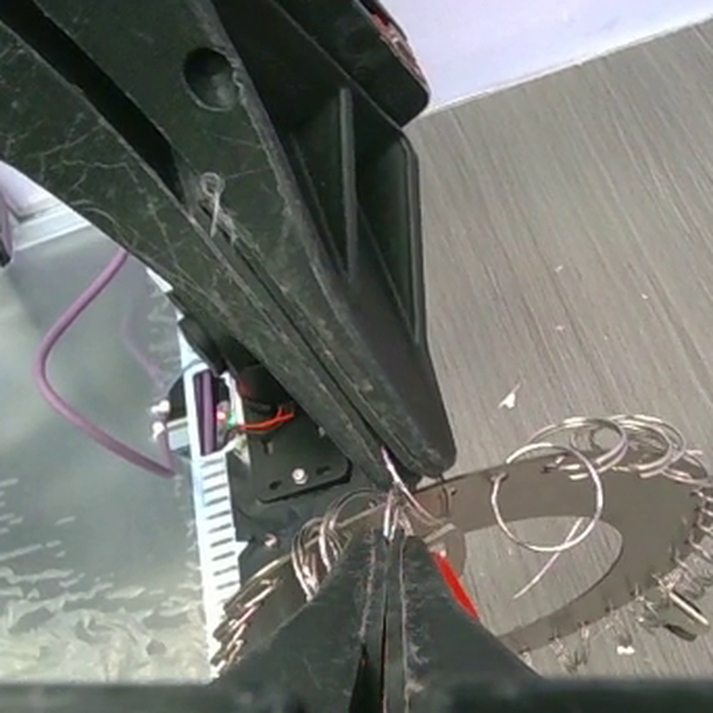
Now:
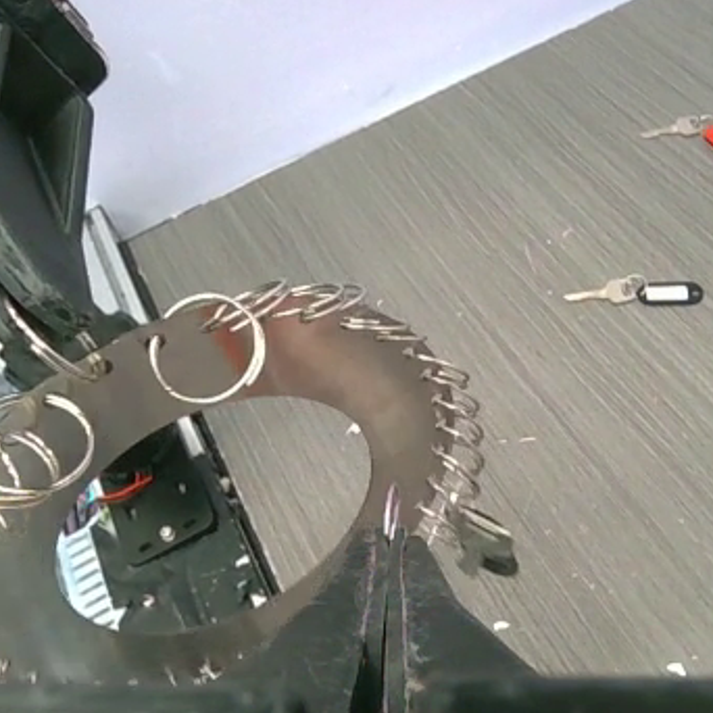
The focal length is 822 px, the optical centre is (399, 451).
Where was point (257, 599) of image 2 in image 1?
hidden
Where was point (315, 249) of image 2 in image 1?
[501, 196]
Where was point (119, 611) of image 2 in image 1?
[241, 544]
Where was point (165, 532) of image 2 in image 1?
[298, 474]
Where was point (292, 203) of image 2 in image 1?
[485, 140]
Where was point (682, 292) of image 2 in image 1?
out of view
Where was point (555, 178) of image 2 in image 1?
out of view
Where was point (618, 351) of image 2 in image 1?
out of view
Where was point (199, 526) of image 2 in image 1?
[331, 474]
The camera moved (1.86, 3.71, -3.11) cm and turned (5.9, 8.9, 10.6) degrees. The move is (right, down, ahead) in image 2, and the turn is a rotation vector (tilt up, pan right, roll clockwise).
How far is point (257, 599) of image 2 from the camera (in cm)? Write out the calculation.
Same point in image 1: hidden, so can't triangulate
Depth ≈ 55.1 cm
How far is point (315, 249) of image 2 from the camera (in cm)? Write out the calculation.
Same point in image 1: (501, 196)
Lens distortion: small
Corrected for the turn = (501, 196) rotated by (-5.9, -8.9, -10.6) degrees = (333, 284)
Shift in y = 284 - 249 = 35 px
Pixels from centre = 284 - 451 = -167 px
Depth = (focal length · move down - pixels from centre · move ahead) / shift = (822 · 3.71 - (-167) · (-3.11)) / 35 = (3049.62 - 519.37) / 35 = 2530.25 / 35 = 72.3 cm
